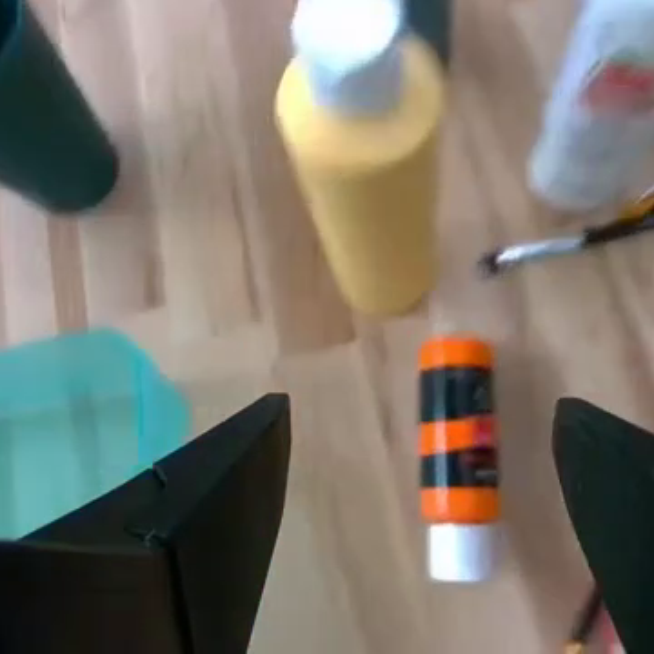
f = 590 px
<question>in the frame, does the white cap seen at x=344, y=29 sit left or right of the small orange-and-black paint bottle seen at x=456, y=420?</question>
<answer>left</answer>
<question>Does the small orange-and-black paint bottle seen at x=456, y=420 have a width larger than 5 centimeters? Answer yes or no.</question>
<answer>no</answer>
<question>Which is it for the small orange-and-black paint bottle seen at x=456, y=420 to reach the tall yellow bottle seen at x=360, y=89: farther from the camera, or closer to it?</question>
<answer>closer</answer>
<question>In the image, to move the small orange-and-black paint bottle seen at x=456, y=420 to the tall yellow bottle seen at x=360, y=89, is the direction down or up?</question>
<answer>up</answer>
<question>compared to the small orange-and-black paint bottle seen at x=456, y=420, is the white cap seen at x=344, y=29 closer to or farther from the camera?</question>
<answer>closer</answer>
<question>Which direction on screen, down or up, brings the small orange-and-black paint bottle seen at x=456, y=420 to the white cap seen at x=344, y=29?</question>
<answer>up</answer>
